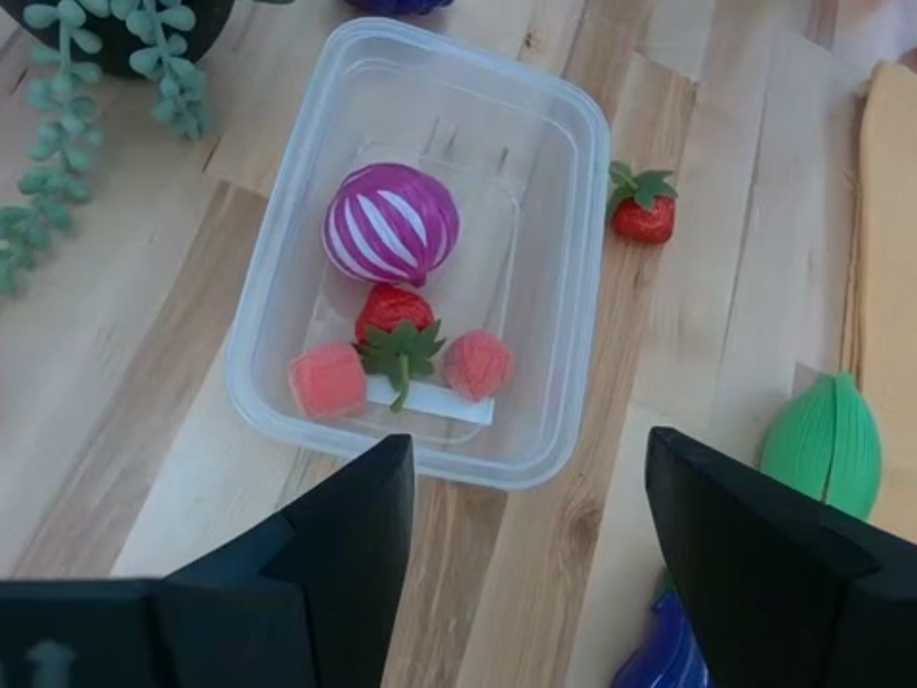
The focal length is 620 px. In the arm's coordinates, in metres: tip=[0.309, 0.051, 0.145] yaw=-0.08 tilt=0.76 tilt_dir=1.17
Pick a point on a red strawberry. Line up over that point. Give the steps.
Red strawberry: at (394, 306)
Spot straight below the gripper: (390, 527)
Error right in the image ≈ -0.007 m
Error up in the image ≈ 0.079 m
Image right, in the arm's axes = (cos(yaw), sin(yaw)) = (cos(-0.08), sin(-0.08)) = (0.997, -0.080)
Image up, in the arm's axes = (-sin(yaw), cos(yaw)) = (0.080, 0.997)
Move = error right * image right + error up * image up = -0.007 * (0.997, -0.080) + 0.079 * (0.080, 0.997) = (-0.001, 0.079) m
New position = tip + move = (0.309, 0.051) + (-0.001, 0.079) = (0.308, 0.130) m
Length of the move = sqrt((-0.001)^2 + 0.079^2) = 0.079 m
Lined up already (within 0.02 m)? 0.079 >= 0.02, so no
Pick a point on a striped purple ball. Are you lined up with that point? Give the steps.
Striped purple ball: at (390, 232)
Spot straight below the gripper: (390, 527)
Error right in the image ≈ -0.014 m
Error up in the image ≈ 0.099 m
Image right, in the arm's axes = (cos(yaw), sin(yaw)) = (cos(-0.08), sin(-0.08)) = (0.997, -0.080)
Image up, in the arm's axes = (-sin(yaw), cos(yaw)) = (0.080, 0.997)
Move = error right * image right + error up * image up = -0.014 * (0.997, -0.080) + 0.099 * (0.080, 0.997) = (-0.006, 0.100) m
New position = tip + move = (0.309, 0.051) + (-0.006, 0.100) = (0.303, 0.151) m
Length of the move = sqrt((-0.006)^2 + 0.100^2) = 0.100 m
Lined up (within 0.02 m)? 0.100 >= 0.02, so no
